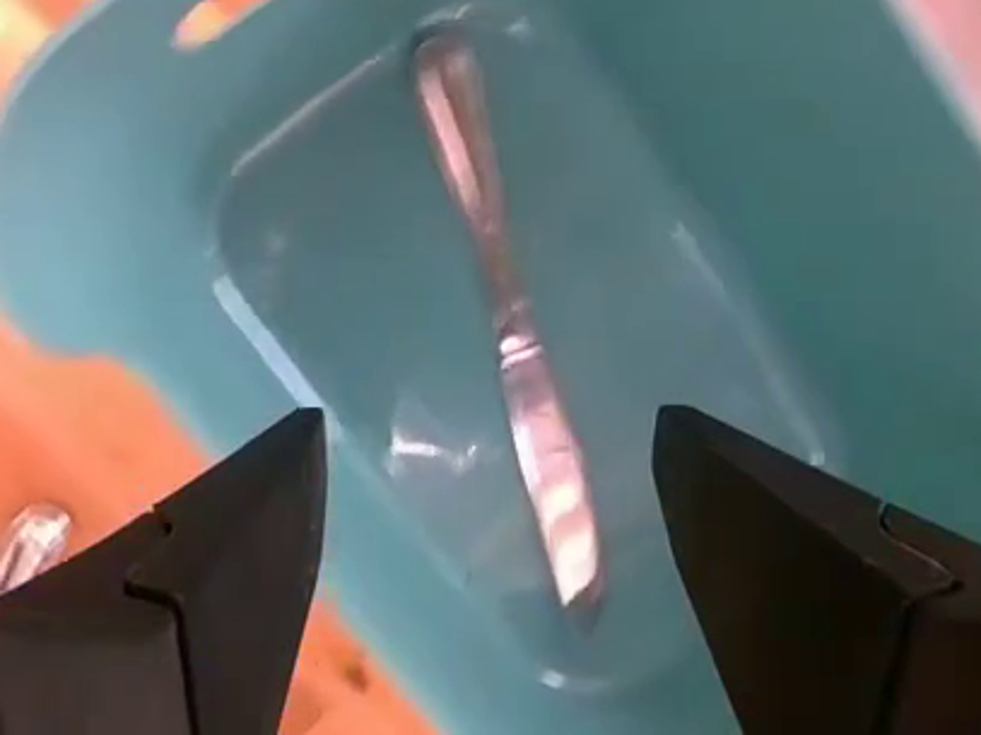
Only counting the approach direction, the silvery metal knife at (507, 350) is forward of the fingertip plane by 15.9 centimetres.
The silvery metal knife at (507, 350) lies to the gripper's right.
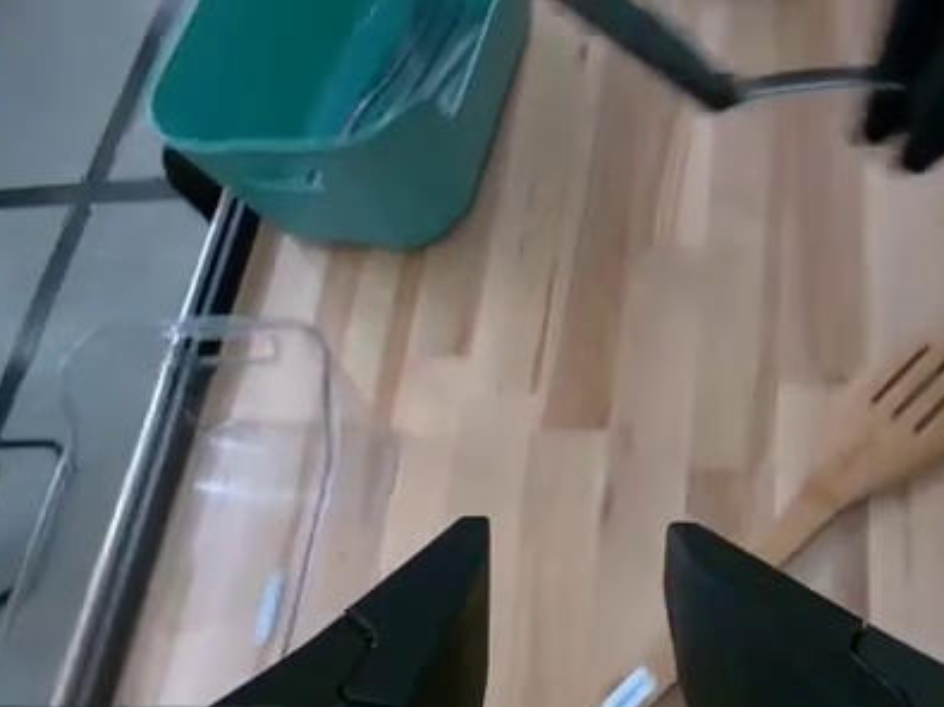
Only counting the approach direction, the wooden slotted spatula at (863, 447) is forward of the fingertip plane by 26.2 centimetres.
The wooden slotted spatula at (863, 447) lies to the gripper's right.
